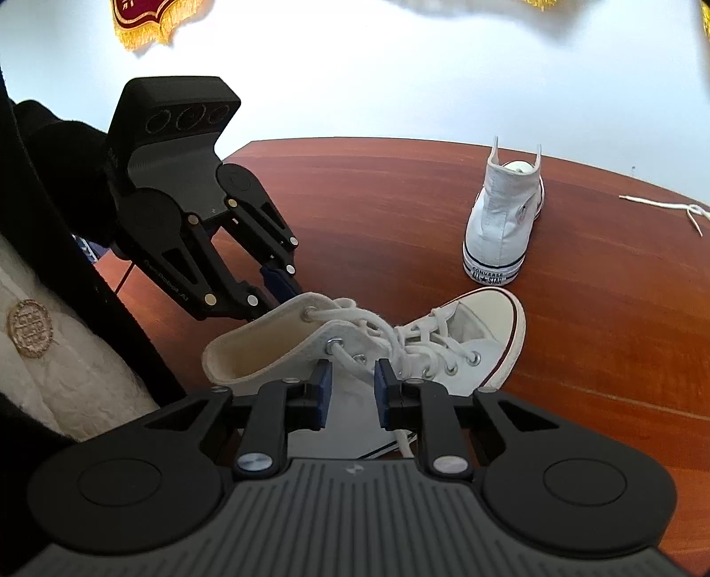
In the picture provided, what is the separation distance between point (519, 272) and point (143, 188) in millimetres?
366

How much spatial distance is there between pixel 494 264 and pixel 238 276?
324mm

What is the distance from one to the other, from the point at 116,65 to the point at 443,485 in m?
1.339

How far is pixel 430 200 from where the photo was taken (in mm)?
473

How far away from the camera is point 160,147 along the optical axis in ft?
0.553

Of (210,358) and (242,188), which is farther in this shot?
(242,188)

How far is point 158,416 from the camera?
0.067m

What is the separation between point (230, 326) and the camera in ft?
1.229

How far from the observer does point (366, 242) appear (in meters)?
0.431

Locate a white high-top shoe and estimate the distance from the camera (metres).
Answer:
(484, 320), 0.264 metres

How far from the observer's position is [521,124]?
0.509m

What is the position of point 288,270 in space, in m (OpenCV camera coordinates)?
(-0.043, -0.011, 0.218)

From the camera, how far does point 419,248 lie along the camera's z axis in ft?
1.323

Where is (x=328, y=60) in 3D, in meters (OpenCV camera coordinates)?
(-0.052, -0.484, 0.582)

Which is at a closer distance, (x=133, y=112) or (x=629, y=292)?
(x=133, y=112)

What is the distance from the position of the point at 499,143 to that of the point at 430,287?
0.409 meters

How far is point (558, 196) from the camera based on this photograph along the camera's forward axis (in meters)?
0.428

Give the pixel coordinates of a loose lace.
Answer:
(666, 207)

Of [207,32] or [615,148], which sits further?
[207,32]
